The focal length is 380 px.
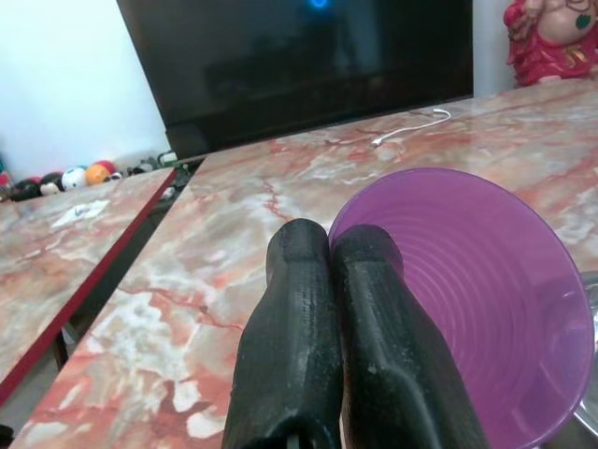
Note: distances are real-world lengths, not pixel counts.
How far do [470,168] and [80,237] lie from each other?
2.198ft

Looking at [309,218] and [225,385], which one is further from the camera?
[309,218]

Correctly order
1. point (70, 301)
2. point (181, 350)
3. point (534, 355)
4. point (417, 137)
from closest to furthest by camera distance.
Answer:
point (534, 355), point (181, 350), point (70, 301), point (417, 137)

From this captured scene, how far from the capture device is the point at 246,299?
1.277 feet

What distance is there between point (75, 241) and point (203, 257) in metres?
0.33

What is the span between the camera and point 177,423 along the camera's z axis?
0.28 meters

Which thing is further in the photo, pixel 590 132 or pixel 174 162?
pixel 174 162

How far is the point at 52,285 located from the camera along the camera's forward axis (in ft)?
1.75

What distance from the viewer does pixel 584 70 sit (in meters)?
1.14

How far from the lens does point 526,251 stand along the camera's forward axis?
0.12 meters

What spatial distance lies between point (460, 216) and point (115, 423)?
302 mm

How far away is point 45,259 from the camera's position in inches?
24.59

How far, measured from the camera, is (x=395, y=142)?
2.320 feet

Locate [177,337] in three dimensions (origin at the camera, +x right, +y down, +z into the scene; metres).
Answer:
(-0.120, 0.111, 0.361)

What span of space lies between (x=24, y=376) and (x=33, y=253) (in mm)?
336

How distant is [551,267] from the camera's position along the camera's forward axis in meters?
0.12

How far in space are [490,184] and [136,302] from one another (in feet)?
1.34

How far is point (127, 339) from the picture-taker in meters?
0.37

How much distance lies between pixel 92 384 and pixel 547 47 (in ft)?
4.67

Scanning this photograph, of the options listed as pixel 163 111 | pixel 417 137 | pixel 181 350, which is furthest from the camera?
pixel 163 111

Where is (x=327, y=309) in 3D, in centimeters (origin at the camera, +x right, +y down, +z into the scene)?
(0.5, 1.6, 7.0)

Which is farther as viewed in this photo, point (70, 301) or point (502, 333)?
point (70, 301)

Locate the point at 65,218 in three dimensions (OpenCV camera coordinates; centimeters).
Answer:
(-50.2, -0.8, 79.5)
